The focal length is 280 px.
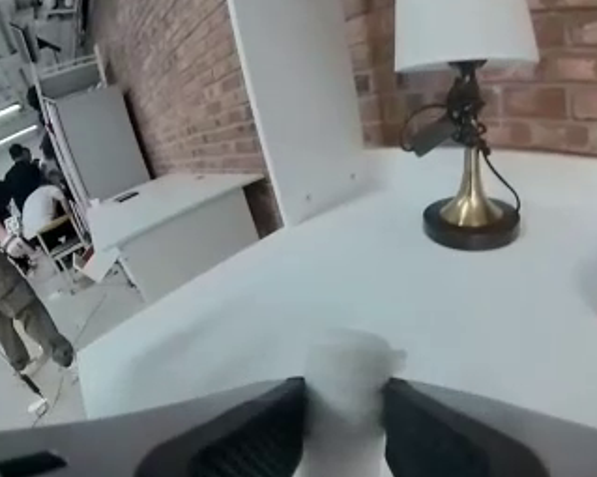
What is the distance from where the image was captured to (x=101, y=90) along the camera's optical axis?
1811mm

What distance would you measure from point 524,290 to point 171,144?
74.64 inches

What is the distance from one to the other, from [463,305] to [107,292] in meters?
2.78

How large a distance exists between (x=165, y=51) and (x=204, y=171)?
0.64 meters

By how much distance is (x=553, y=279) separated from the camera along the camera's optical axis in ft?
0.70

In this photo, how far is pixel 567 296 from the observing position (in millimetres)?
189

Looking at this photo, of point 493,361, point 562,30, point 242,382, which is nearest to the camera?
point 493,361

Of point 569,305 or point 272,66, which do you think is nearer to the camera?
point 569,305

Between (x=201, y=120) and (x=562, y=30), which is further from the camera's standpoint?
(x=201, y=120)

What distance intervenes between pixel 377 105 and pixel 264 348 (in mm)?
557

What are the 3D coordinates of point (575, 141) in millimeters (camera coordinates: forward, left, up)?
(316, -443, 166)

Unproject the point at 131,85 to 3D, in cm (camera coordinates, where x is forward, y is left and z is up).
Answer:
(184.2, 124.9, 111.1)

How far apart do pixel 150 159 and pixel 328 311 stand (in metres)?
2.39

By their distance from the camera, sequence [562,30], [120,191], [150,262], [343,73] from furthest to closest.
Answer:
[120,191] > [150,262] > [343,73] > [562,30]

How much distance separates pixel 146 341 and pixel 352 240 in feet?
0.95

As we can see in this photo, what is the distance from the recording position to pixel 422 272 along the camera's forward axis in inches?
11.33

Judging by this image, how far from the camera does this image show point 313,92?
465mm

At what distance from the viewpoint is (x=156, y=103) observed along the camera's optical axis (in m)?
1.60

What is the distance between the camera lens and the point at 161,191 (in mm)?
1308

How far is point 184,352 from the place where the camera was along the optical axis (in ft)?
0.89

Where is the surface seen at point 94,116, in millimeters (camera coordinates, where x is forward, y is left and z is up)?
(1814, 1512, 876)

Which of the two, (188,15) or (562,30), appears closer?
(562,30)

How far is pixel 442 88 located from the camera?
1.499 feet
